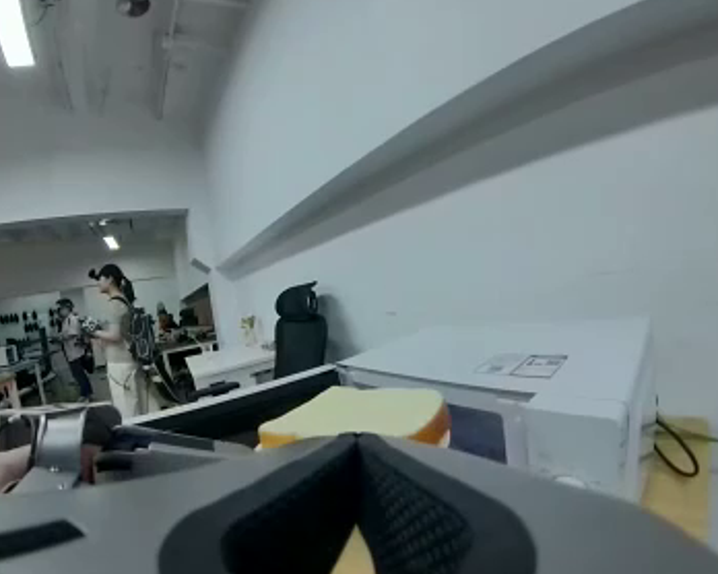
Report the point-to-point distance between the point at [133, 143] and the point at [333, 104]. (in feet) 9.7
Could you check if the point at [545, 71] is closer to the camera than 1.3 ft? No
Estimate how far the point at [182, 203] lies from the point at [133, 89] in the physical scene. (in feet) 4.3
Let me check the distance from the point at [545, 71] to the point at [197, 300]. (in feet) 16.5
Camera-to-point at [133, 89] range? (in feet) 8.0
Where along the depth axis is the point at [333, 104], counting from the camera? (in feet) 3.3
Is the point at [182, 203] nearer than 14 ft to the camera or not? Yes
